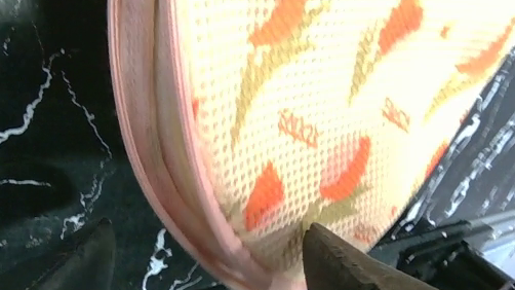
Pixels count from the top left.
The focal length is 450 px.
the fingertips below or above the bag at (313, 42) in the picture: below
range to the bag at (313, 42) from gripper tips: 6.8cm
